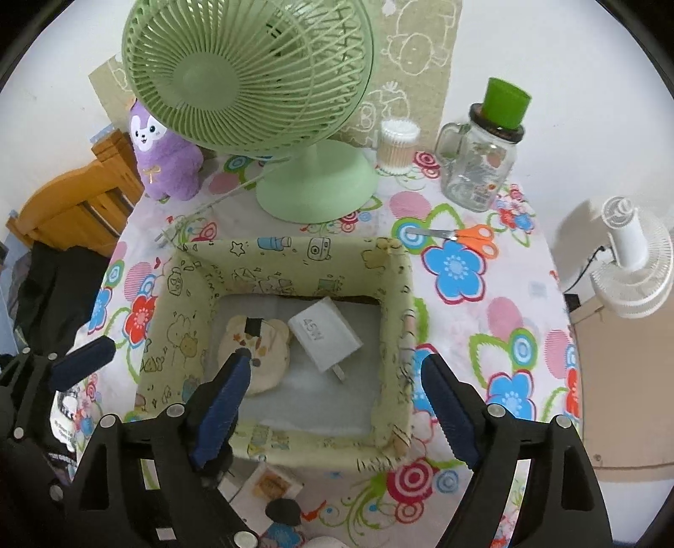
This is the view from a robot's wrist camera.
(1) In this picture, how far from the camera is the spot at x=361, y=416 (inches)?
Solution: 8.5 inches
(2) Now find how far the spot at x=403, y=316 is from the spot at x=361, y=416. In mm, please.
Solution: 113 millimetres
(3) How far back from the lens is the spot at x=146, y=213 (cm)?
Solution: 36.2 centimetres
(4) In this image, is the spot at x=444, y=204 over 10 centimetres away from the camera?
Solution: Yes
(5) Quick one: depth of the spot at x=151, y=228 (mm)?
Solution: 343 millimetres
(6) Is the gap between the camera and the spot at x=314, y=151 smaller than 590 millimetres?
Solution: Yes
